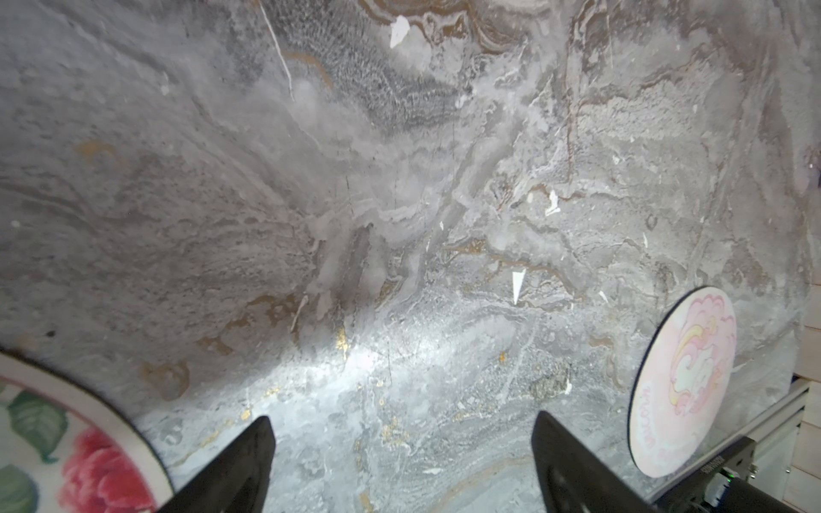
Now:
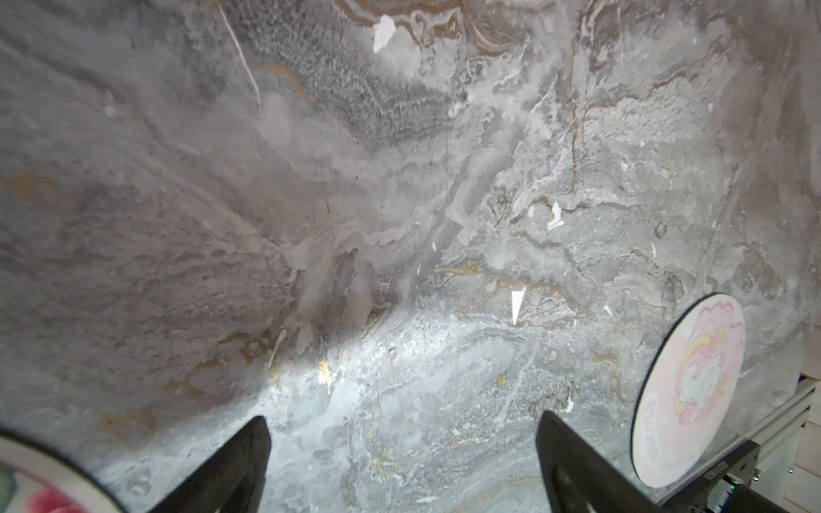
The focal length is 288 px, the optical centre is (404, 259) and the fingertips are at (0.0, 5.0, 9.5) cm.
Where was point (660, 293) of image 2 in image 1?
[652, 282]
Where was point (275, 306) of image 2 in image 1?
[298, 272]
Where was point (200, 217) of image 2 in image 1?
[237, 187]
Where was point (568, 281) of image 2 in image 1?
[565, 265]
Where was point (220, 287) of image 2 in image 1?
[251, 252]
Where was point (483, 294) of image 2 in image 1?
[486, 273]
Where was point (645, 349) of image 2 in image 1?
[639, 336]
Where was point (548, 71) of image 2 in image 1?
[544, 69]
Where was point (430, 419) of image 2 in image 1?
[437, 390]
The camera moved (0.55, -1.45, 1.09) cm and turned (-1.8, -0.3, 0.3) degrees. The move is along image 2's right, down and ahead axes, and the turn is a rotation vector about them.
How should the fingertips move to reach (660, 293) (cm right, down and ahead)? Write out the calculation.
Match in image 1: (652, 282)
Lens distortion: small
Without the rotation = (652, 282) rotated by (1.8, 0.3, -0.3) degrees = (654, 272)
Shift in y = 272 − 293 = -21 px
Pixels from centre = 272 − 259 = 13 px
Depth = (focal length × move down − pixels from centre × move ahead) ÷ shift = (288 × (-1.45) − 13 × 1.09) ÷ (-21) = (-417.6 − 14.17) ÷ (-21) = -431.77 ÷ (-21) = 20.6 cm
Right of the camera ≈ 18.4 cm
Down from the camera ≈ 2.2 cm
From the fingertips = (right, down, depth) − fingertips = (18.4, 2.2, 20.6) − (0.0, 5.0, 9.5) = (18.4, -2.8, 11.1) cm
Between the fingers? no
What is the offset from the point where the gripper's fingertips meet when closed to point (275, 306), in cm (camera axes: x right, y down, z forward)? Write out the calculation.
Match in image 1: (298, 272)
Lens distortion: small
Without the rotation = (298, 272) rotated by (1.8, 0.3, -0.3) degrees = (300, 263)
Shift in y = 263 − 306 = -43 px
Pixels from centre = 263 − 259 = 4 px
Depth = (focal length × move down − pixels from centre × move ahead) ÷ shift = (288 × (-1.45) − 4 × 1.09) ÷ (-43) = (-417.6 − 4.36) ÷ (-43) = -421.96 ÷ (-43) = 9.8 cm
Right of the camera = (x − centre x) × depth ÷ focal length = (275 − 404) × 9.8 ÷ 288 = -4.4 cm
Down from the camera = (y − centre y) × depth ÷ focal length = (306 − 259) × 9.8 ÷ 288 = 1.6 cm
From the fingertips = (right, down, depth) − fingertips = (-4.4, 1.6, 9.8) − (0.0, 5.0, 9.5) = (-4.4, -3.4, 0.3) cm
Between the fingers? no
